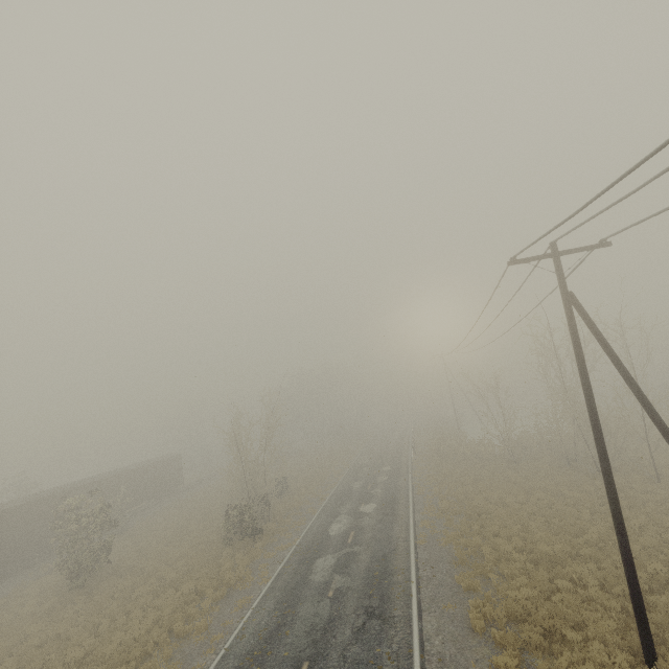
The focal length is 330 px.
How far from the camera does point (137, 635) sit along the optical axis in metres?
14.6

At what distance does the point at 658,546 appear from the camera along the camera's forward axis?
1414cm

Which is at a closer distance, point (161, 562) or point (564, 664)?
point (564, 664)

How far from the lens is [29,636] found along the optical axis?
53.4ft

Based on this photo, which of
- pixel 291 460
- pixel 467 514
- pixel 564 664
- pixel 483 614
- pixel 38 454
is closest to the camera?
pixel 564 664

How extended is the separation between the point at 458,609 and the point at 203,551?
57.5 ft

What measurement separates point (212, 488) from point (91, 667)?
2977 centimetres

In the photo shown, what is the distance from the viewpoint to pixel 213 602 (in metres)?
16.4

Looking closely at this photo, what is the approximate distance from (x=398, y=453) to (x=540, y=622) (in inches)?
1272

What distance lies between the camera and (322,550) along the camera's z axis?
1925 centimetres

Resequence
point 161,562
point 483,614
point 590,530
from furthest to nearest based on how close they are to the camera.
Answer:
point 161,562 > point 590,530 > point 483,614

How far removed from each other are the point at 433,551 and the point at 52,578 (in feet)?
83.4

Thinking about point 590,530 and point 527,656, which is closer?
point 527,656

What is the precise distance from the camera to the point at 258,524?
24266 mm

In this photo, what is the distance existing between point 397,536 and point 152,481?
30.0 m

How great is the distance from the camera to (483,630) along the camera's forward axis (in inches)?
449

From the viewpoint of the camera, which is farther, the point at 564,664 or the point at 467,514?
the point at 467,514

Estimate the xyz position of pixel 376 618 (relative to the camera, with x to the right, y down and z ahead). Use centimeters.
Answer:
(161, 1080, 1273)

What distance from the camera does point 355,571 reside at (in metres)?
16.3

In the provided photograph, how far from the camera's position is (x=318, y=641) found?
39.4ft

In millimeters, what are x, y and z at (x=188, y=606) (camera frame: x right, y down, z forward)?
(-6989, 13050, 16031)
